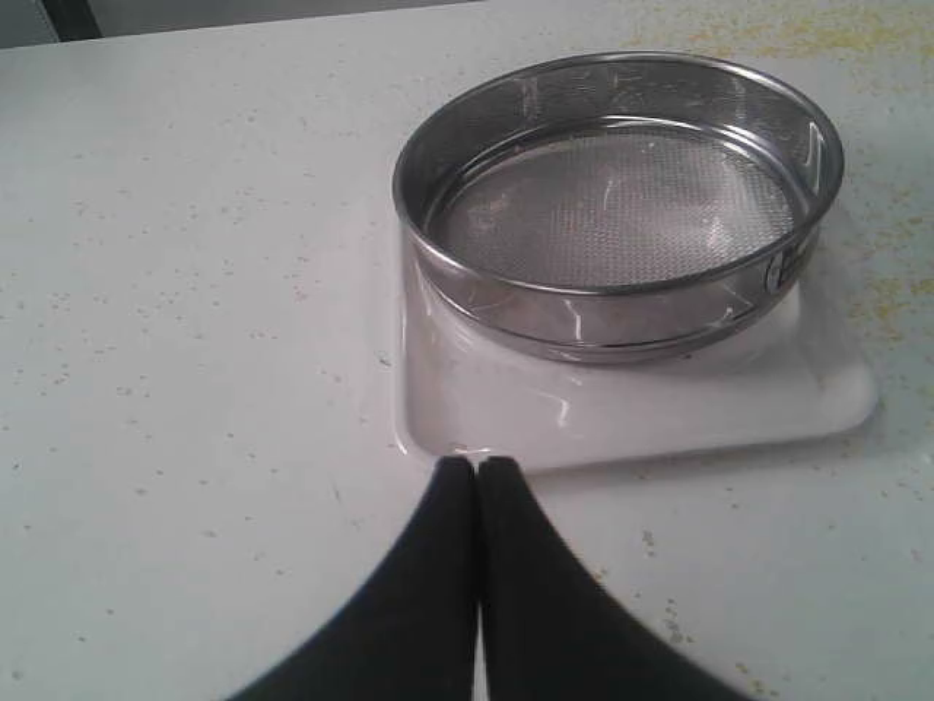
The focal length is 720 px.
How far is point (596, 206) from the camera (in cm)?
39.7
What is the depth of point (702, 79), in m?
0.403
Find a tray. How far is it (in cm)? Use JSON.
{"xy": [628, 415], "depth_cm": 29.7}
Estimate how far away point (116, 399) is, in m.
0.327
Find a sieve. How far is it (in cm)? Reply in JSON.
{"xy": [619, 203], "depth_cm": 39.7}
